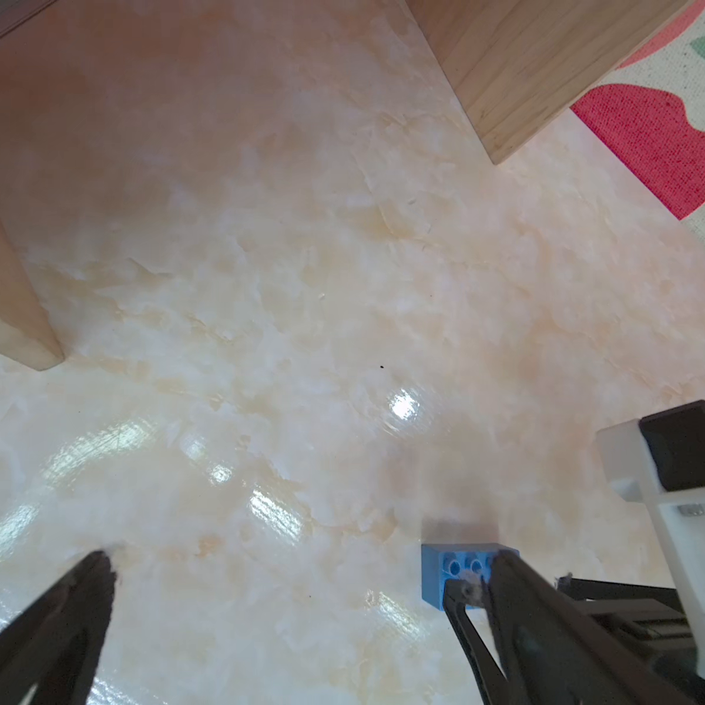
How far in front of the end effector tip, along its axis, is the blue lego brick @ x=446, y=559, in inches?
Around 3.7 in forward.
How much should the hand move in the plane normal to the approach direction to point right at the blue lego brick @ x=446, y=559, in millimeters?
You'd move 85 mm right and 126 mm down.
